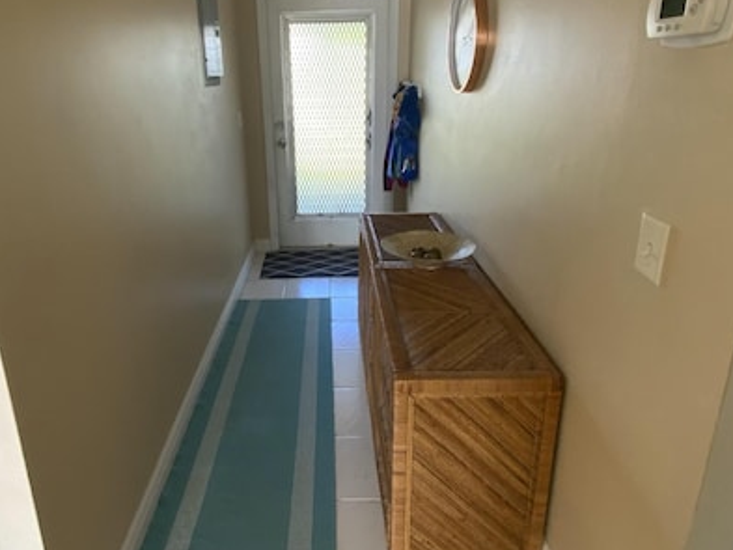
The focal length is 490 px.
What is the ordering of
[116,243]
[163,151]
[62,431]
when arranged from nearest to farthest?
1. [62,431]
2. [116,243]
3. [163,151]

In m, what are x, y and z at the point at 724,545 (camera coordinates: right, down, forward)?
(0.61, 0.45, 0.97)

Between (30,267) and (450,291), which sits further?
(450,291)

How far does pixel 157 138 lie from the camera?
1.64 meters

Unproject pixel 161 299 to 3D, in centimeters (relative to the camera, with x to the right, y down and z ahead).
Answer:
(-75, 8, 176)

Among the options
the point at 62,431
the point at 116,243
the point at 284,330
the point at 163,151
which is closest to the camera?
the point at 62,431

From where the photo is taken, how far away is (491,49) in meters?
1.73

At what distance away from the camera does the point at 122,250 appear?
140 cm

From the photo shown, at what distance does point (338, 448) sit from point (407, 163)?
72.9 inches

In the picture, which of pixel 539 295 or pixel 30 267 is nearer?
pixel 30 267

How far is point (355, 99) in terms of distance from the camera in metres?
3.52

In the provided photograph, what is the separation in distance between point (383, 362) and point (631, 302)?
76 cm

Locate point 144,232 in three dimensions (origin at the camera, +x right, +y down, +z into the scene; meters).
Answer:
(-0.74, -0.15, 1.57)

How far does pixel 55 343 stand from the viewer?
1.07 metres

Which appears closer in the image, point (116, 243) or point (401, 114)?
point (116, 243)

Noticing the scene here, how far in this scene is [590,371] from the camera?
4.04ft

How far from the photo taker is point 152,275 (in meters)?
1.66

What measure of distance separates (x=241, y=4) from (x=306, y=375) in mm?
2500

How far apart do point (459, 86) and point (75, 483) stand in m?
1.92

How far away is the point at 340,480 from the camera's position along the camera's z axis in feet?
6.12

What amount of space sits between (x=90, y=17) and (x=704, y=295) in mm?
1456

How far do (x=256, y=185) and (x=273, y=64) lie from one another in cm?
91

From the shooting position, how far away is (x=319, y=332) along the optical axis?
2773mm
